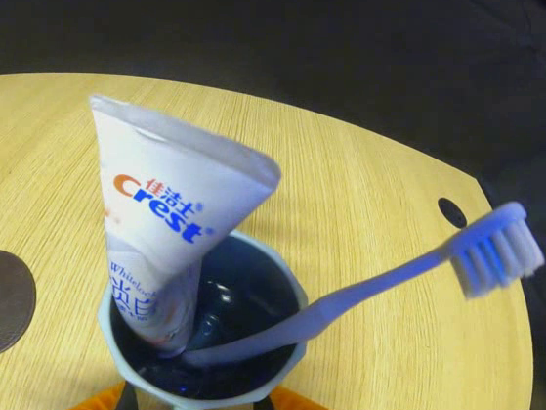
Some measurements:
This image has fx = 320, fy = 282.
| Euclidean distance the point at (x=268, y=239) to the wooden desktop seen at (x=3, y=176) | 243 millimeters |
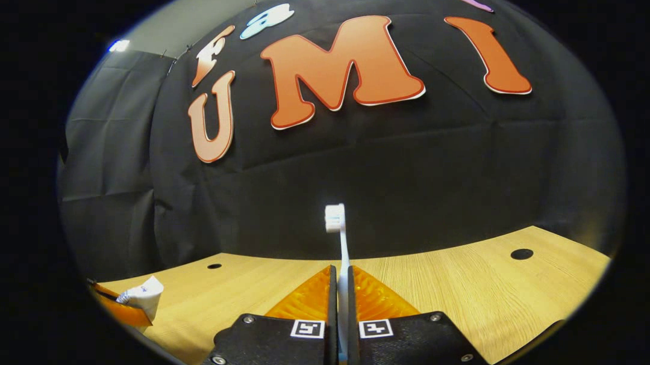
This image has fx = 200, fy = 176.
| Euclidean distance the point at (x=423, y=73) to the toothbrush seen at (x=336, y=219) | 355 millimeters |
